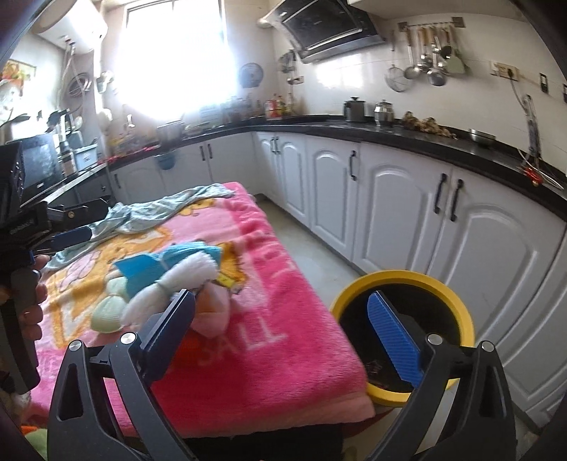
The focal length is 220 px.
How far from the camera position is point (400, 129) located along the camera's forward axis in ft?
2.467

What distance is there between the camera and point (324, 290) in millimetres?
1067

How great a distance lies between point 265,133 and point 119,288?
1.499 meters

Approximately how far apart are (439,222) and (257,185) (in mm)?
1636

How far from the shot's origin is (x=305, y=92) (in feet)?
5.713

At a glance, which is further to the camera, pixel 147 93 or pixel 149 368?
pixel 147 93

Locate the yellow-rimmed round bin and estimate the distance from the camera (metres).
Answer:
(400, 283), 0.389 metres

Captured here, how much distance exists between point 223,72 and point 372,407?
258.4 cm

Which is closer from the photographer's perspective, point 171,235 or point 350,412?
point 350,412

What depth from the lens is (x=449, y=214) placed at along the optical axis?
0.498m

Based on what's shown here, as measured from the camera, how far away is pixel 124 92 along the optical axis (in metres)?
1.376

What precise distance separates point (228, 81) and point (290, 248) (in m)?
1.861

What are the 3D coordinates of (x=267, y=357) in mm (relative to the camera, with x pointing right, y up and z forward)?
(-18, -150, 233)

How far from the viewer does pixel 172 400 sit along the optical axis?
0.570 ft

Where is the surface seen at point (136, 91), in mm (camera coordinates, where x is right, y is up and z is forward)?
(-1441, 1404, 1443)

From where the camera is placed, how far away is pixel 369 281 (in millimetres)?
393

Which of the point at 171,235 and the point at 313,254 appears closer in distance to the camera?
the point at 171,235

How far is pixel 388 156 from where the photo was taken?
25.67 inches
